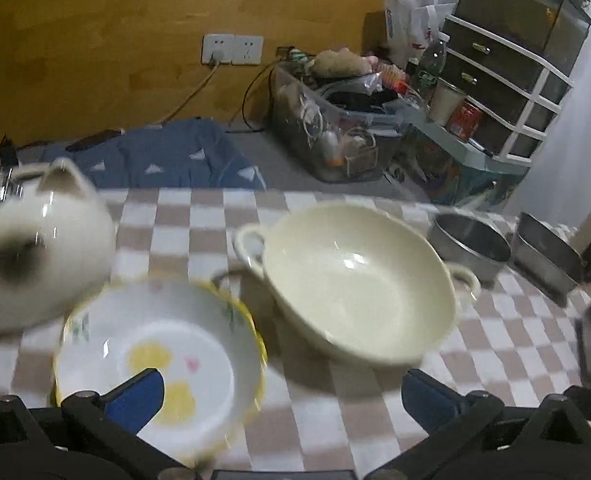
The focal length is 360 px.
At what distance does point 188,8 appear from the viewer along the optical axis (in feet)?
2.557

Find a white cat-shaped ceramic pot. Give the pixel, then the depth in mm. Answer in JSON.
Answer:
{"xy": [23, 250], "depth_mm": 210}

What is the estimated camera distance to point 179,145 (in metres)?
0.826

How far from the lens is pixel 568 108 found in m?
0.720

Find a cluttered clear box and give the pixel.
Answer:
(332, 128)

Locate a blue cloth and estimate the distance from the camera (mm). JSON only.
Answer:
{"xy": [168, 158], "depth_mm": 774}

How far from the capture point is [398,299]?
0.356 meters

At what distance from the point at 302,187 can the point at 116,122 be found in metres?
0.560

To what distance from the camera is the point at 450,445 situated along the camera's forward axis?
0.214 ft

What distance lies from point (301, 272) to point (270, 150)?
2.221ft

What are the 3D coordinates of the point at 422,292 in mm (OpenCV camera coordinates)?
(126, 49, 342)

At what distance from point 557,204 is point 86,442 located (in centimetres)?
107.9

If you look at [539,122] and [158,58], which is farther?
[158,58]

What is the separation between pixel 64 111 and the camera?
2.627 feet

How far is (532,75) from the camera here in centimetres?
62.4

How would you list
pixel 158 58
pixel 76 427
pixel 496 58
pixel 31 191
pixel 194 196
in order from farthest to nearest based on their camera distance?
1. pixel 158 58
2. pixel 496 58
3. pixel 194 196
4. pixel 31 191
5. pixel 76 427

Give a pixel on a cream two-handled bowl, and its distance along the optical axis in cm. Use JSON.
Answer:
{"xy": [356, 283], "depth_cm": 36.1}

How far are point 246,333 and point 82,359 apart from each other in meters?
0.123

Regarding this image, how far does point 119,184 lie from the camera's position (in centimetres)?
66.9

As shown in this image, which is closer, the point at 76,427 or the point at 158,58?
the point at 76,427

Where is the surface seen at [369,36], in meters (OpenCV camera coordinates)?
(0.240, -0.665, 1.019)
